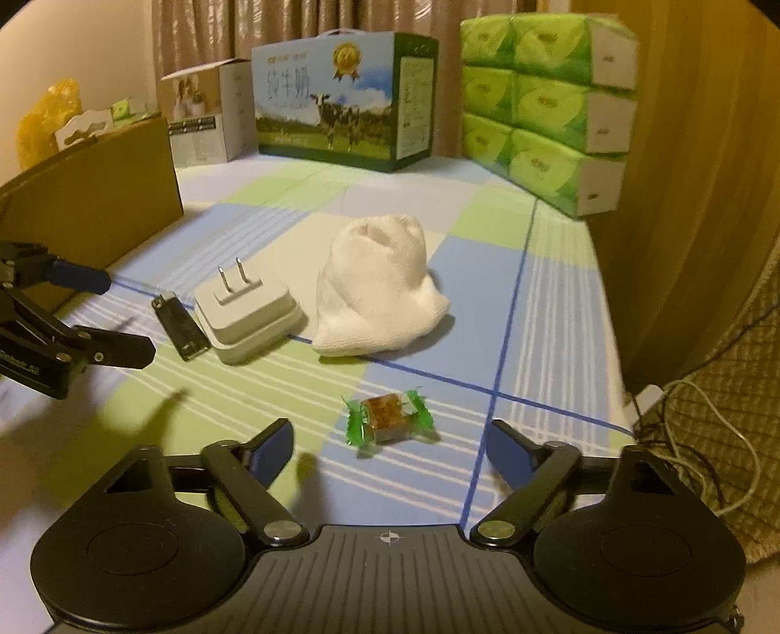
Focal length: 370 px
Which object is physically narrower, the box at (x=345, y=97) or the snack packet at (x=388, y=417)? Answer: The snack packet.
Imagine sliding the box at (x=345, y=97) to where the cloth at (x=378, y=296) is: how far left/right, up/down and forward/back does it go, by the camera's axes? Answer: Right 53 mm; down 303 mm; back 201 mm.
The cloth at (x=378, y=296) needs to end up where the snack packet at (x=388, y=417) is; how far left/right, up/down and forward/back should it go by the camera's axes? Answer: Right 6 mm; down 64 mm; back 44 mm.
